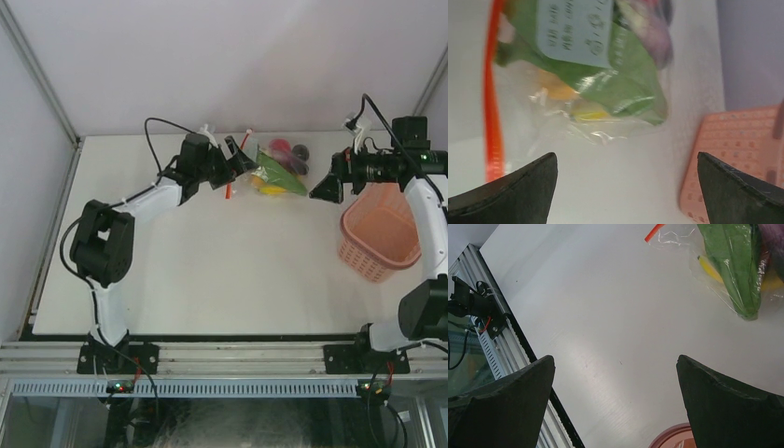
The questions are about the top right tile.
What side-to-side motion aligns the claw with the red zipper strip at [492, 104]? Round it.
Answer:
left 9 cm
What's the forward offset of the red zipper strip at [492, 104] from the fingertips along the tool axis? Round it.
Answer:
4 cm
